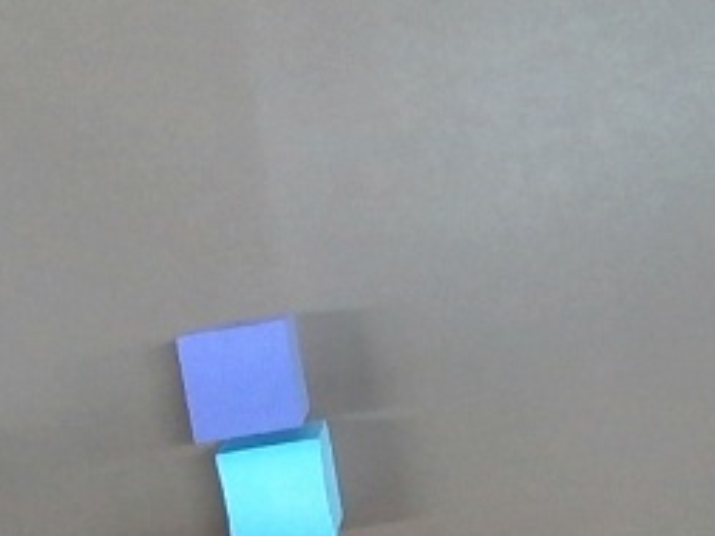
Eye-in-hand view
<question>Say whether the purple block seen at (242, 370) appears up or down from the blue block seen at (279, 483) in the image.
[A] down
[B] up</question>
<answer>B</answer>
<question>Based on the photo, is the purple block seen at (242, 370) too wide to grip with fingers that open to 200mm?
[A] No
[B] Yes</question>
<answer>A</answer>
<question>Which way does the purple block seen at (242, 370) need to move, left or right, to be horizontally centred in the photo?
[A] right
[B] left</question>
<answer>A</answer>
